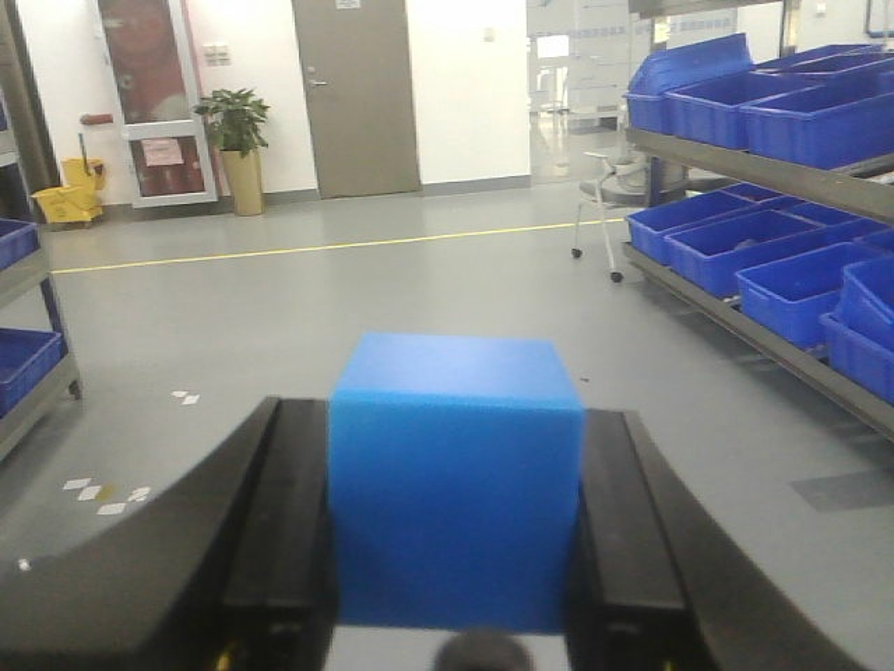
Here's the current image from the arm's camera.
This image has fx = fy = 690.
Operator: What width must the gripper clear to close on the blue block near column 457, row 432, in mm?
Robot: It measures about 32 mm.
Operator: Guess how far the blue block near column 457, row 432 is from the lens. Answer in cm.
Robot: It's about 8.8 cm away.
